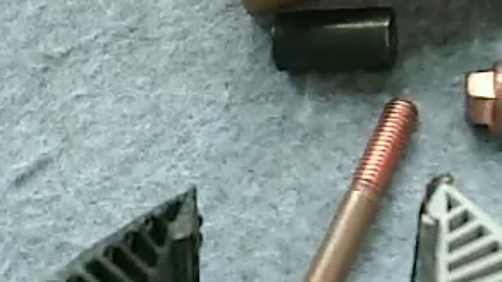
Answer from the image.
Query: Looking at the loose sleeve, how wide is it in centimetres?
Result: roughly 1.8cm
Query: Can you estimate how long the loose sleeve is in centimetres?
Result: roughly 3.6cm
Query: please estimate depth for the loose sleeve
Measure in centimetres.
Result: roughly 22.0cm
